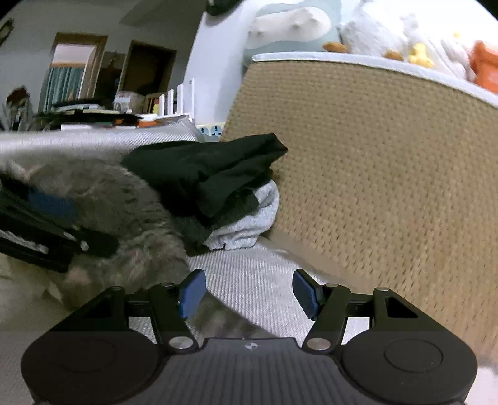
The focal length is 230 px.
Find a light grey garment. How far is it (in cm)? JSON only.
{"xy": [241, 234], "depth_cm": 39.1}
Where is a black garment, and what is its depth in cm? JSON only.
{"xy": [206, 183], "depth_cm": 29.9}
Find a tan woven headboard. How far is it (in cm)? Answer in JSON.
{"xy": [386, 178], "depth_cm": 33.6}
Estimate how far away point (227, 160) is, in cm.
32.8
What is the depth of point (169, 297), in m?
0.08
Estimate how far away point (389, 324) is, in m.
0.06
